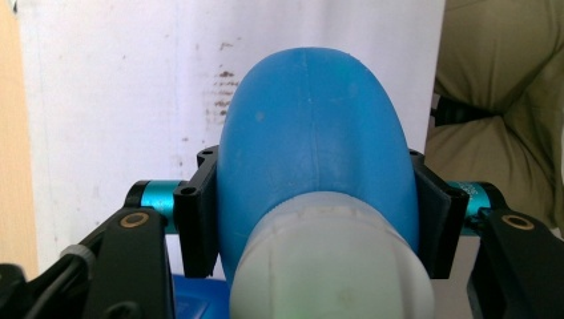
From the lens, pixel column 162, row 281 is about 2.2 in away.
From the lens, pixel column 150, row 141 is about 14.3 in away.
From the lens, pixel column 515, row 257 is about 2.4 in away.
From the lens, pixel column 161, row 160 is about 14.4 in away.
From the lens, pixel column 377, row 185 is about 3.2 in away.
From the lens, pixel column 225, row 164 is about 3.5 in away.
